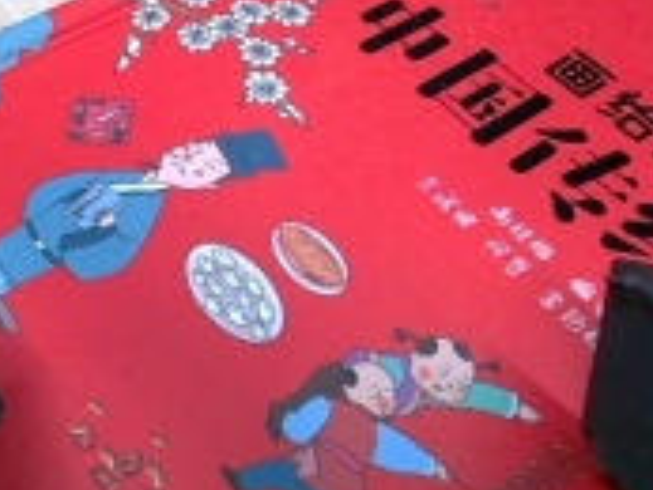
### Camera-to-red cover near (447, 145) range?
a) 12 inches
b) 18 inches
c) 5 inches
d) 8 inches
c

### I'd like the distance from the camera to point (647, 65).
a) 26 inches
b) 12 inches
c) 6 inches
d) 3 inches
c

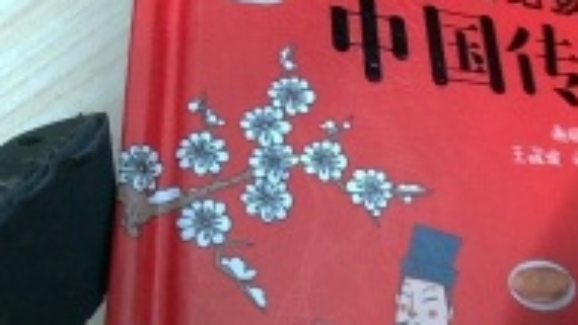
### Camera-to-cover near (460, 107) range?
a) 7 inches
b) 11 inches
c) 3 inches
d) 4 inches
d

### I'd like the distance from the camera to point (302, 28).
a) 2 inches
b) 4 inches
b

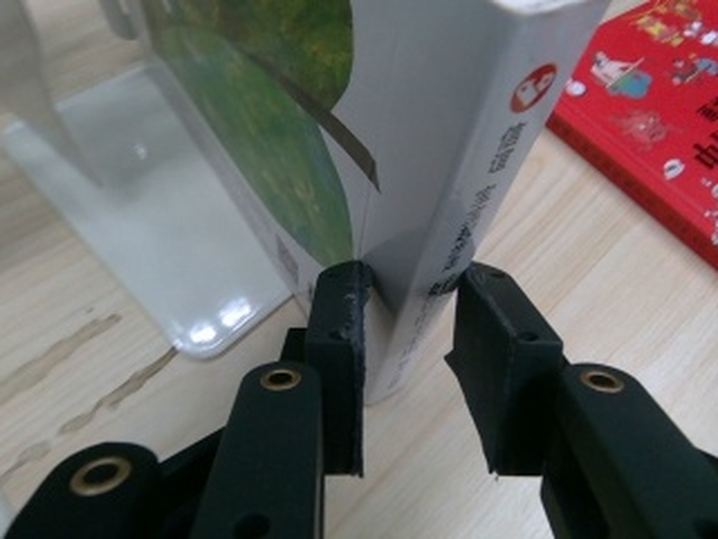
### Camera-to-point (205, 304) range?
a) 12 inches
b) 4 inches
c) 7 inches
c

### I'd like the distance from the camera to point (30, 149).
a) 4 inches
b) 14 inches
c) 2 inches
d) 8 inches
d

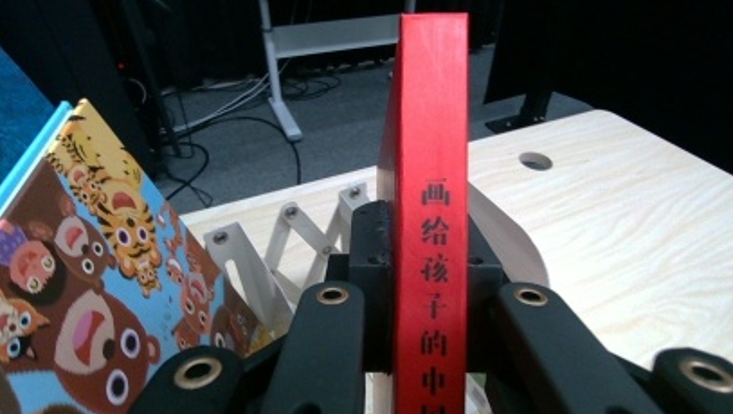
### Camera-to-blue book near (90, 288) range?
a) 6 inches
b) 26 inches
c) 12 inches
a

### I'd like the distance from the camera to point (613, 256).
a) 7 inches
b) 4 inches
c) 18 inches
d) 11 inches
c

